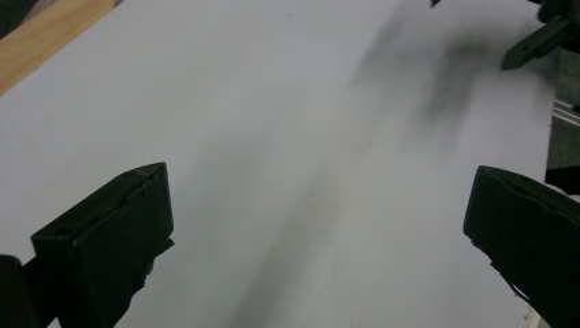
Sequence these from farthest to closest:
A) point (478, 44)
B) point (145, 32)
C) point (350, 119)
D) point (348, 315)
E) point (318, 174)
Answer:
point (478, 44)
point (145, 32)
point (350, 119)
point (318, 174)
point (348, 315)

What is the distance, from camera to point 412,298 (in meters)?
0.227

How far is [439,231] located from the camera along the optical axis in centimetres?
25.2

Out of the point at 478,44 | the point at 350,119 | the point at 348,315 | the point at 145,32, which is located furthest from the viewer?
the point at 478,44

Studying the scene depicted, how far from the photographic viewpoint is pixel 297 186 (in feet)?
0.860

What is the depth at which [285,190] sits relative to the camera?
259mm

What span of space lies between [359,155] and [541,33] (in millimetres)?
160

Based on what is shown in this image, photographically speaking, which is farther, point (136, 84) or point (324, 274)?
point (136, 84)

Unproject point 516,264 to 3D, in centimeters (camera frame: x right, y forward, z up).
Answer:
(5.6, 7.3, -2.5)

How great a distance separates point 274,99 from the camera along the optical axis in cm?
30.3

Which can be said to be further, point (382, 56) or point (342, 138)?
point (382, 56)

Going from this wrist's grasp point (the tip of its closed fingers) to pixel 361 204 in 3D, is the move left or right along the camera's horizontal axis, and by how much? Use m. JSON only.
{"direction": "right", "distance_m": 0.053}

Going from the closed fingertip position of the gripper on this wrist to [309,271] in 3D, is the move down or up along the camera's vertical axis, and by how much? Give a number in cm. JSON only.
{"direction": "down", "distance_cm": 7.6}

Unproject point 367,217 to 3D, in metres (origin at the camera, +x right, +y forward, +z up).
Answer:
(0.066, 0.253, -0.046)

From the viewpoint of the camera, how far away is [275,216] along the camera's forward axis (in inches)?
9.79

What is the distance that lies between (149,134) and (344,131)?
0.603ft

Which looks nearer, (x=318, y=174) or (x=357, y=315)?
(x=357, y=315)

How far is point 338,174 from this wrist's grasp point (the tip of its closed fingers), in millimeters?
160

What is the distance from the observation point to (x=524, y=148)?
0.297 m

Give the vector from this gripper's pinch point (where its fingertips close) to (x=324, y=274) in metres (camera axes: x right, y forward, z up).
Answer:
(0.017, 0.117, -0.078)

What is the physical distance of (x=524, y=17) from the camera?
38.9cm

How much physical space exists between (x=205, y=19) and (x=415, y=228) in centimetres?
32.0

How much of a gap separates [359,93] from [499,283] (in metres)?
0.211

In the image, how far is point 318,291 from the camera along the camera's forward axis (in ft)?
0.738

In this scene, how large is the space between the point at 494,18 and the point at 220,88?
0.365 meters

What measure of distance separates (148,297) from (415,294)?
0.658 feet

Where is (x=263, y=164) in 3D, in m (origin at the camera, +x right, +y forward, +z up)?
(-0.024, 0.269, 0.000)
